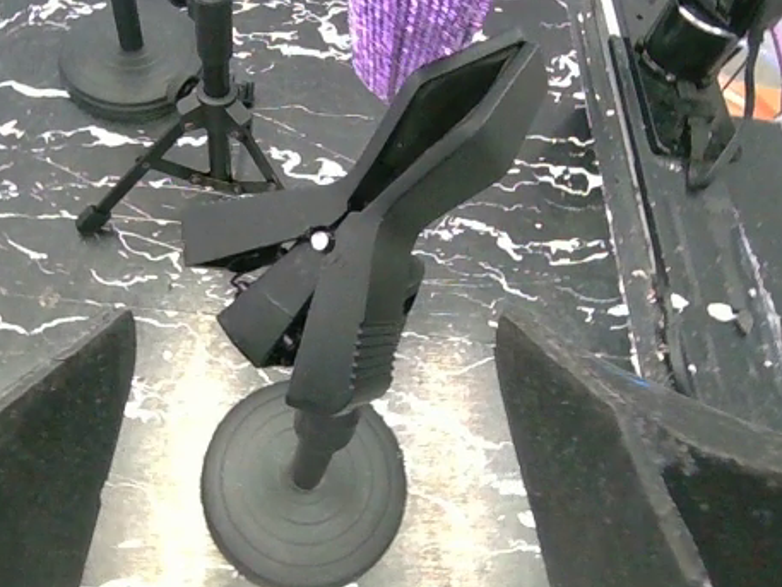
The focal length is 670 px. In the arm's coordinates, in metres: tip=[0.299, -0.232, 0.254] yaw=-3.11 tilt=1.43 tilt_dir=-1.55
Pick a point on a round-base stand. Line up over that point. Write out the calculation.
Round-base stand: at (295, 539)
Where the gripper would land: (278, 520)
Offset right in the image ≈ 0.009 m
Offset up in the image ≈ -0.009 m
Image right, in the arm's axes = (cos(yaw), sin(yaw)) = (cos(-3.11), sin(-3.11)) = (-1.000, -0.032)
Image up, in the arm's axes = (-sin(yaw), cos(yaw)) = (0.032, -1.000)
Move = offset right × image right + offset up × image up = 0.009 × (-1.000, -0.032) + (-0.009) × (0.032, -1.000) = (-0.009, 0.009) m
Goal = tip + move = (0.299, -0.232) + (-0.009, 0.009) = (0.290, -0.223) m
Distance to move = √((-0.009)² + 0.009²) = 0.013 m
Lined up to begin with (within 0.02 m)? 0.013 < 0.02, so yes
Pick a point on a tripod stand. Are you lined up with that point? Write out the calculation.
Tripod stand: at (216, 103)
Where the gripper would land: (278, 520)
Offset right in the image ≈ -0.045 m
Offset up in the image ≈ 0.194 m
Image right, in the arm's axes = (cos(yaw), sin(yaw)) = (cos(-3.11), sin(-3.11)) = (-1.000, -0.032)
Image up, in the arm's axes = (-sin(yaw), cos(yaw)) = (0.032, -1.000)
Move = offset right × image right + offset up × image up = -0.045 × (-1.000, -0.032) + 0.194 × (0.032, -1.000) = (0.051, -0.193) m
Goal = tip + move = (0.299, -0.232) + (0.051, -0.193) = (0.350, -0.425) m
Distance to move = √(0.051² + (-0.193)²) = 0.200 m
Lined up (within 0.02 m)? 0.200 ≥ 0.02, so no
